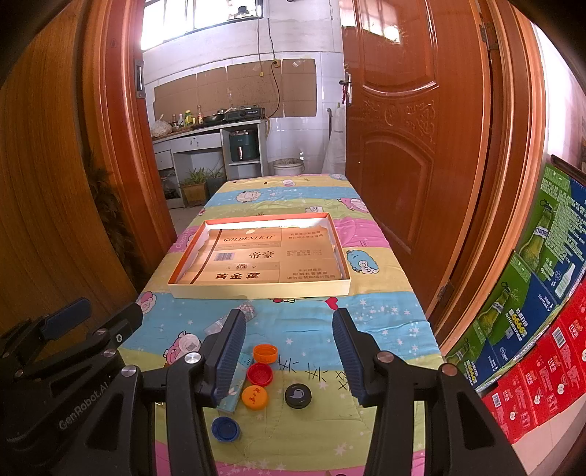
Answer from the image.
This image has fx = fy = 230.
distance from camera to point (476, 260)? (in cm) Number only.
49
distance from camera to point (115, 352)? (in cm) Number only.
7
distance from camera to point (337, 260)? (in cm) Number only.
40
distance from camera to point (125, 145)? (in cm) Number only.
31
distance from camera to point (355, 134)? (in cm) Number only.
101
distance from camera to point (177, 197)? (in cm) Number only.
204
